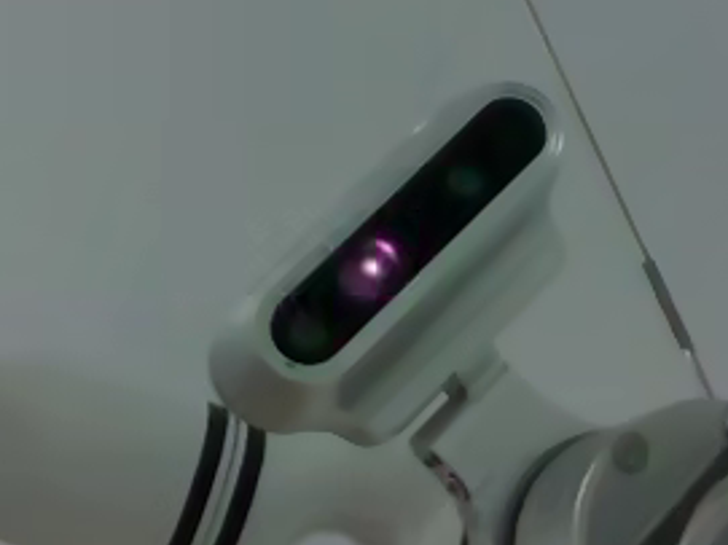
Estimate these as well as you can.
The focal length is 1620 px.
### how far away is point [697, 36] from the camera in this shot
Spell it out.
Seventy-two centimetres

### From point [302, 4], how far is point [415, 269]? Spell it out.
Thirty-five centimetres

### How far away does point [302, 4] sit from the point where this was shot? Spell it out.
Seventy-two centimetres

### Could you estimate how far point [546, 342] is from the camera? Spell it out.
Seventy-three centimetres

### distance from camera to point [415, 269]? Spell it out.
Thirty-nine centimetres

### At what distance from the camera does point [259, 140] appear? Spell it out.
Seventy-three centimetres

